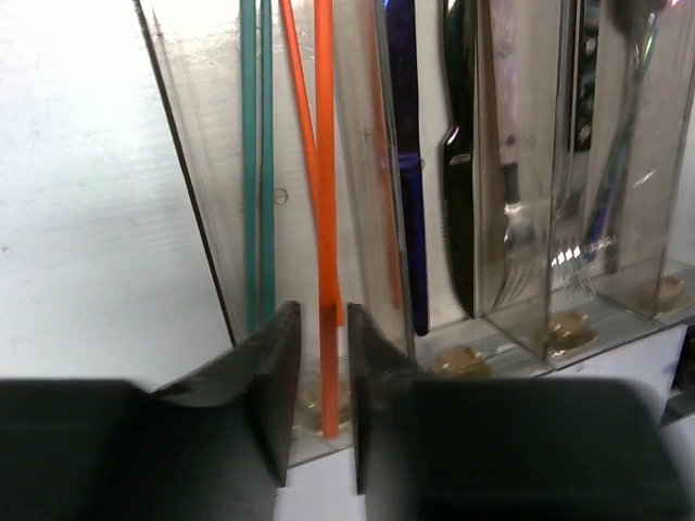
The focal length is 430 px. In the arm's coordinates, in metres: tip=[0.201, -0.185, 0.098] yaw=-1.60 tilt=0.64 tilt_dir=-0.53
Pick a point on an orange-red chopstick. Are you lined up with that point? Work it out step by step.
Orange-red chopstick: pixel (300, 87)
Going straight down, the gripper lands at: (274, 245)
Offset right in the picture ≈ 0.015 m
Offset up in the picture ≈ 0.078 m
Picture right, in the arm's axes = (cos(yaw), sin(yaw)) = (cos(-1.60), sin(-1.60)) = (-0.029, -1.000)
Picture up, in the arm's axes = (-sin(yaw), cos(yaw)) = (1.000, -0.029)
Move = offset right · picture right + offset up · picture up = 0.015 · (-0.029, -1.000) + 0.078 · (1.000, -0.029) = (0.078, -0.017) m
Goal = tip + move = (0.201, -0.185) + (0.078, -0.017) = (0.279, -0.202) m
Distance to move = √(0.078² + (-0.017)²) = 0.080 m
Lined up (within 0.02 m)? 0.080 ≥ 0.02, so no
